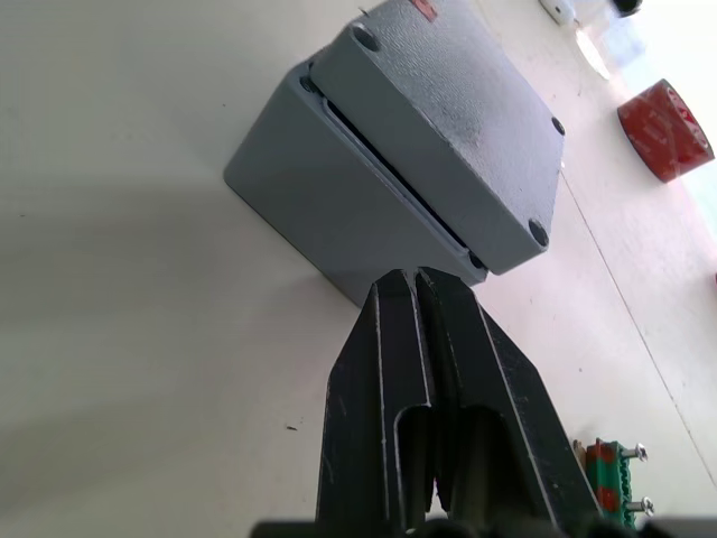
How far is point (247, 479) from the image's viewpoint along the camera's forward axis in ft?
0.326

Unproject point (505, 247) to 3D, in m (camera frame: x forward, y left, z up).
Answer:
(0.115, -0.038, 0.005)

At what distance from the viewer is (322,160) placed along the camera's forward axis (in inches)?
4.38

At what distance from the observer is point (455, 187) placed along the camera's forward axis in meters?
0.109

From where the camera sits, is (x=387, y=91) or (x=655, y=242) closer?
(x=387, y=91)

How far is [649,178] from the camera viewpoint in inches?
18.20

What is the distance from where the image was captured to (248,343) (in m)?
0.113

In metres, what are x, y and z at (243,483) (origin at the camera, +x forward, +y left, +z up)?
(0.099, 0.027, -0.050)

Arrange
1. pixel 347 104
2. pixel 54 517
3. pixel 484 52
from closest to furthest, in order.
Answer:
pixel 54 517 → pixel 347 104 → pixel 484 52

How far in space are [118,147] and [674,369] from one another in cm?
35.5

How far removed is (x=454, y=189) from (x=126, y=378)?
0.286 feet

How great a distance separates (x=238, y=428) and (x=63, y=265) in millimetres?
53

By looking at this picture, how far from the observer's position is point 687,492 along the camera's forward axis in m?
0.238

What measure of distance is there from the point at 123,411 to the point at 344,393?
55 millimetres

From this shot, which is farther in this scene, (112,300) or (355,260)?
(355,260)

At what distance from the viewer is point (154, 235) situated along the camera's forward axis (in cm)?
10.8

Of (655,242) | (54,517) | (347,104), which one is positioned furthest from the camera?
(655,242)

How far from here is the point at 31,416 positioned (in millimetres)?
81

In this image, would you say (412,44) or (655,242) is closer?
(412,44)

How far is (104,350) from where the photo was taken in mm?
92

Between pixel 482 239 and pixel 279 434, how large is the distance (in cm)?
7.2

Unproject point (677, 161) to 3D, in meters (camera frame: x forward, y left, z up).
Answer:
(0.427, -0.312, 0.102)

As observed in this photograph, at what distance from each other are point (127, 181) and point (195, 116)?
0.034 meters
